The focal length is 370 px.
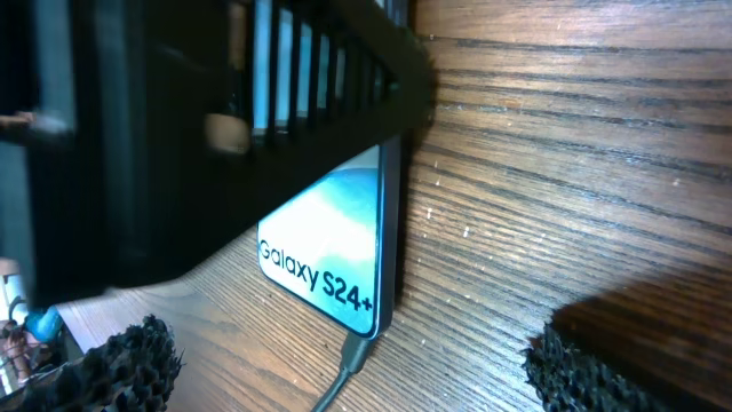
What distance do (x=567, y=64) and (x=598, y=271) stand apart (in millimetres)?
49

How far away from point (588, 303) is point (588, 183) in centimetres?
3.0

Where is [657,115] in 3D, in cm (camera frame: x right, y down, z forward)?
(6.1, -1.9, 7.6)

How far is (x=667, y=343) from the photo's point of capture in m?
0.08

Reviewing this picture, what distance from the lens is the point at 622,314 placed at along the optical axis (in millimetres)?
86

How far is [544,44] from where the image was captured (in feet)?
0.29

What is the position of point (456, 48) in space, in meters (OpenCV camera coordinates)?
(0.026, -0.043, 0.101)

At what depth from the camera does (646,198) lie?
80 mm

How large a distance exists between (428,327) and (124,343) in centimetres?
8.6

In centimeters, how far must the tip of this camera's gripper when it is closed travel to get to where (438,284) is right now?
3.5

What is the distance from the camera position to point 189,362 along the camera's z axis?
264 mm

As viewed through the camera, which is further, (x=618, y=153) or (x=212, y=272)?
(x=212, y=272)

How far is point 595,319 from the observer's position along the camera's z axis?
3.56 inches

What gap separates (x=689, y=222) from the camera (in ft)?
0.25

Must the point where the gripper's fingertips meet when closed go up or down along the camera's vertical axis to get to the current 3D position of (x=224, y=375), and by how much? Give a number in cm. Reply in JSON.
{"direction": "down", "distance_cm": 7.2}

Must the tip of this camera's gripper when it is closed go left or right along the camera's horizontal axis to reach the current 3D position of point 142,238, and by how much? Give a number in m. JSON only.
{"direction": "left", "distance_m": 0.026}

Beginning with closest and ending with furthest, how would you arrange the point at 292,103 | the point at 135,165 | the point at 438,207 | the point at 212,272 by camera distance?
1. the point at 135,165
2. the point at 292,103
3. the point at 438,207
4. the point at 212,272

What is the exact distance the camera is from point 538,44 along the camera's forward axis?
8.8 cm

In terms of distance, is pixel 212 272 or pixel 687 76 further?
pixel 212 272

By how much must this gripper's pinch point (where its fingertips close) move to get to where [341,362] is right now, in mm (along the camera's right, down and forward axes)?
(-9, 30, 58)

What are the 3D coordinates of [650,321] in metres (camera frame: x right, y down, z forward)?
(0.065, 0.026, 0.083)

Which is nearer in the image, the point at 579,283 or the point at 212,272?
the point at 579,283

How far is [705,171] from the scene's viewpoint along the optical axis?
7.3cm

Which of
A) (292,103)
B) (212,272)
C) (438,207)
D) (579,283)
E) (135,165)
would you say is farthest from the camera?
(212,272)

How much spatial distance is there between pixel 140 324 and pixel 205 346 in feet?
0.42

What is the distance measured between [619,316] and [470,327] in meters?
0.04

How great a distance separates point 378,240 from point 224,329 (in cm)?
14.9
